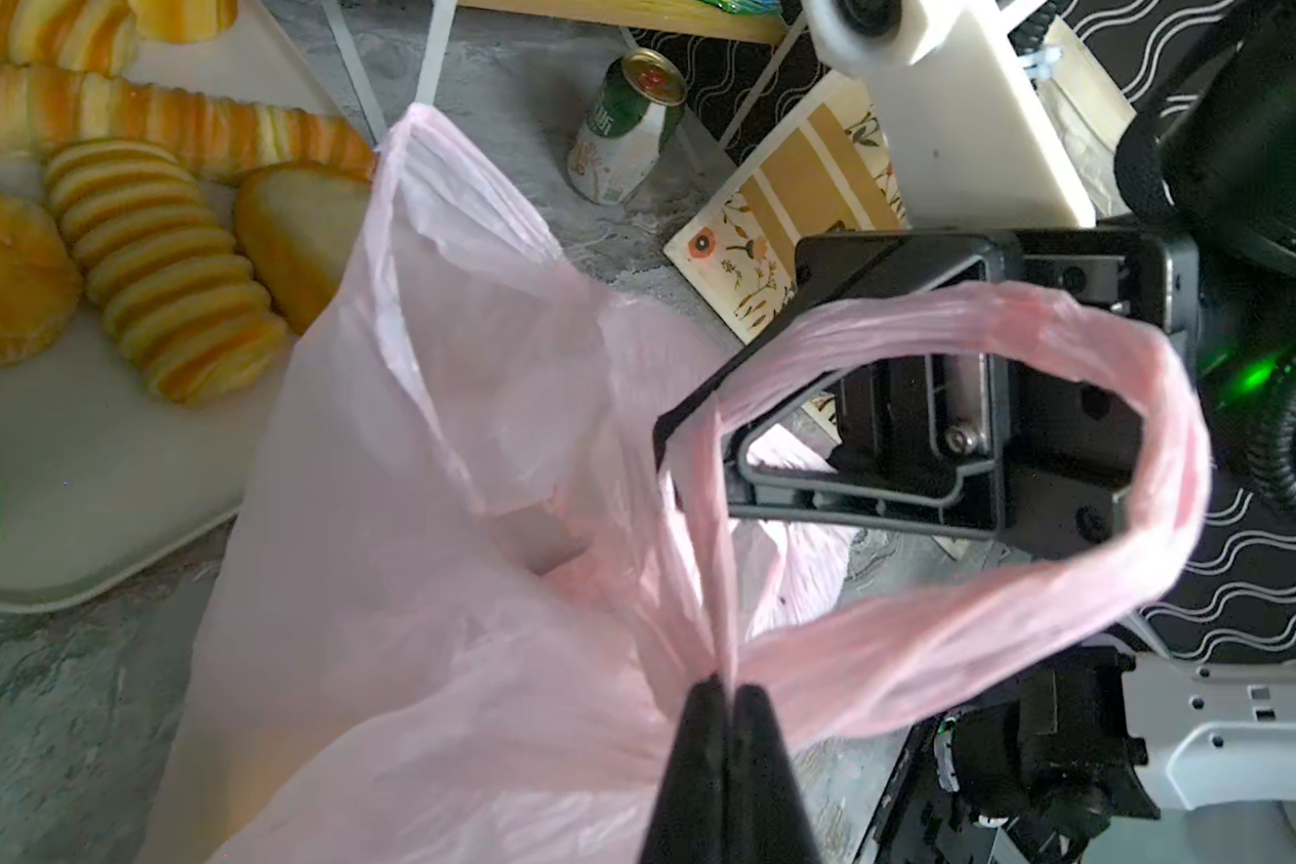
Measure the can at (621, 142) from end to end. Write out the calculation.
Actual size ≈ 12.2 cm
Endpoints: (595, 202), (661, 54)
Size in the image = √((661 - 595)² + (202 - 54)²) = 162 px
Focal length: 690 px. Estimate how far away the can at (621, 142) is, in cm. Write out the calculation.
Depth = focal length × actual size / size in the image = 690 × 12.2 / 162 = 52.0 cm
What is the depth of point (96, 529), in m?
0.31
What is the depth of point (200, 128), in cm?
40.1
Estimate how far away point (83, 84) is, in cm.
37.7
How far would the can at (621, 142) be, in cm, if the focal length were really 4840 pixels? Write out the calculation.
Depth = focal length × actual size / size in the image = 4840 × 12.2 / 162 = 364.5 cm
